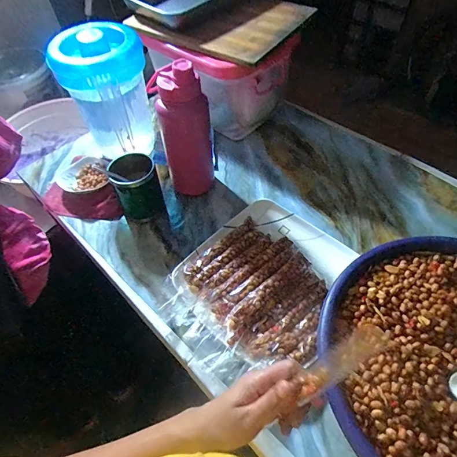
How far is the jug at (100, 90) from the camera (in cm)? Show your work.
Endpoints: (107, 21), (107, 157)
Physical size ≈ 27.6 cm
Size in the image = 157 − 21 = 136 px
Focal length ≈ 340 px
Distance from the camera = focal length × physical size ÷ size in the image = 340 × 27.6 ÷ 136 = 69.0 cm
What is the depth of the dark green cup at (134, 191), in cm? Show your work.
Endpoints: (124, 155), (151, 218)
Physical size ≈ 13.0 cm
Size in the image = √((151 − 124)² + (218 − 155)²) = 69 px
Distance from the camera = focal length × physical size ÷ size in the image = 340 × 13.0 ÷ 69 = 64.1 cm
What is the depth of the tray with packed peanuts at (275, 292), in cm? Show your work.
Endpoints: (173, 270), (316, 358)
Physical size ≈ 27.5 cm
Size in the image = √((316 − 173)² + (358 − 270)²) = 168 px
Distance from the camera = focal length × physical size ÷ size in the image = 340 × 27.5 ÷ 168 = 55.7 cm
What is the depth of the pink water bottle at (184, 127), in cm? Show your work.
Endpoints: (173, 61), (202, 194)
Physical size ≈ 25.3 cm
Size in the image = √((202 − 173)² + (194 − 61)²) = 136 px
Distance from the camera = focal length × physical size ÷ size in the image = 340 × 25.3 ÷ 136 = 63.2 cm
